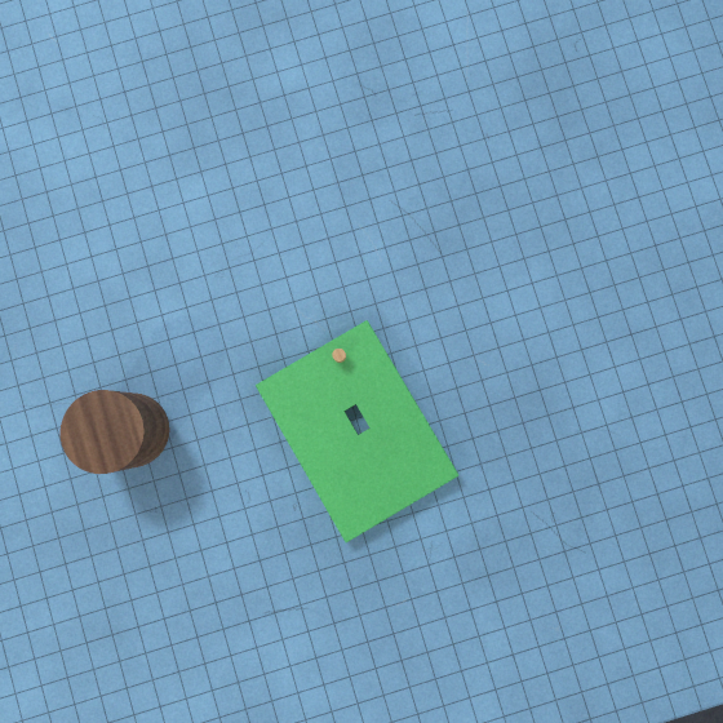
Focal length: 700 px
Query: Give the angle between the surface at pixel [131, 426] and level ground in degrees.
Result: 0
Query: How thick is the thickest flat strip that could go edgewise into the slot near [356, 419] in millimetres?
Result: 7
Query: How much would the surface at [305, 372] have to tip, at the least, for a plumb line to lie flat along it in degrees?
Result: 90
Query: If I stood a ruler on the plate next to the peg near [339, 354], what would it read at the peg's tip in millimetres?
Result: 8
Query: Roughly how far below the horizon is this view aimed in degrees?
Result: 85
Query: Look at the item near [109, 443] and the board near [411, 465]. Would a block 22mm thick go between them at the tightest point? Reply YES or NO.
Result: YES
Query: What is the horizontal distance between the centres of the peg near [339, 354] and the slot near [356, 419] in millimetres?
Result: 33
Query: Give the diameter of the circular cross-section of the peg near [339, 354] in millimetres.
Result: 6
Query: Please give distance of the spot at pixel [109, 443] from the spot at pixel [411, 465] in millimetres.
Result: 142
